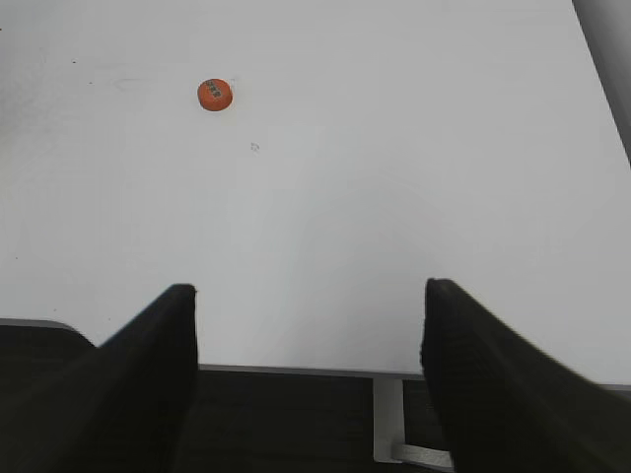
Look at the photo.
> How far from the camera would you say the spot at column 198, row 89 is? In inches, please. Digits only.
16.9
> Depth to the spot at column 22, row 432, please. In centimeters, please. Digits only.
6.4
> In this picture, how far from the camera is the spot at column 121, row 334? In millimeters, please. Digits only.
92
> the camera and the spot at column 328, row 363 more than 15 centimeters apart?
yes
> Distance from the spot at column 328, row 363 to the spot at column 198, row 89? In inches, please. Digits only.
10.3
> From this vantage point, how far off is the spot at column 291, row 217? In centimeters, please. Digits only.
38.2
